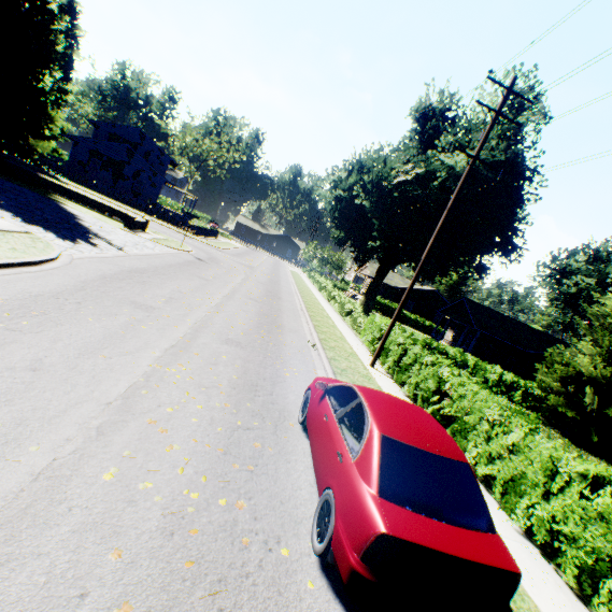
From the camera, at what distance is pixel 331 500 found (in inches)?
158

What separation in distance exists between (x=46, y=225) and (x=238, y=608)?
15844 millimetres

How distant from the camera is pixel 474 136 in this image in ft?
84.5

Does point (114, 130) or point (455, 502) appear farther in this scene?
point (114, 130)

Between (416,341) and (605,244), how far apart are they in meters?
35.9

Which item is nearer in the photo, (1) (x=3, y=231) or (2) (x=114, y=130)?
(1) (x=3, y=231)

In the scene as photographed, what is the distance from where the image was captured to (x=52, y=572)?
268 cm

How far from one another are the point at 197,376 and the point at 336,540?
172 inches

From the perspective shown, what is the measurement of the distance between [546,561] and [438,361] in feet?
22.0

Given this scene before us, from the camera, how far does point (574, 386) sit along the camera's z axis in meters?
18.7

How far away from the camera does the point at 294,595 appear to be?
133 inches

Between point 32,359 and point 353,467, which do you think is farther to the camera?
point 32,359

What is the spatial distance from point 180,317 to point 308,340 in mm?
5932

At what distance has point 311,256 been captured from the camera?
7240cm

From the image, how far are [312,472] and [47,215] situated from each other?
682 inches

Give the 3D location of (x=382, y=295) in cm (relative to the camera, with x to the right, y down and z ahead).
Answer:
(1327, -175, 6023)

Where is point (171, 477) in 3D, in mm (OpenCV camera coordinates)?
(-1658, 2113, 4161)

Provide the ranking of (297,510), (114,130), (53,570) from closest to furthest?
1. (53,570)
2. (297,510)
3. (114,130)

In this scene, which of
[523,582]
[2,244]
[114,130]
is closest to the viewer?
[523,582]

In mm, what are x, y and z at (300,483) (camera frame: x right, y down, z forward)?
(-84, 2698, 5139)

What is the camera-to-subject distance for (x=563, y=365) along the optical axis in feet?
62.5

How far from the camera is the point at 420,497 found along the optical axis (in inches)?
144

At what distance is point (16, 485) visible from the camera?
10.6 ft
